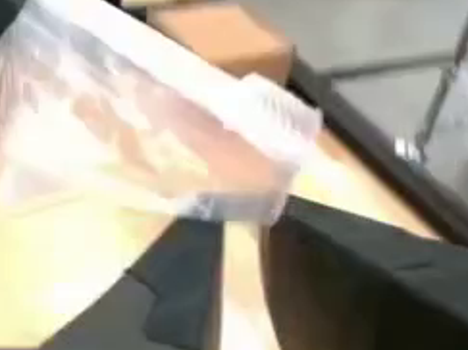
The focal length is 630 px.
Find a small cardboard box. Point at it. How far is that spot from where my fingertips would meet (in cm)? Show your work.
Where the fingertips would meet: at (240, 214), depth ~ 10.9 cm
Small cardboard box: at (235, 41), depth ~ 59.0 cm
Ahead = object depth - fingertip depth = 59.0 - 10.9 = 48.1 cm
Right of the fingertips ~ 4.2 cm
Down from the fingertips ~ -8.2 cm
Distance = sqrt(ahead**2 + right**2 + down**2) = sqrt(48.1**2 + 4.2**2 + (-8.2)**2) = 49.0 cm
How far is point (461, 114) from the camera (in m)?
1.54
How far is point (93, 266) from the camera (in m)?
0.41
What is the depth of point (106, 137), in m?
0.11
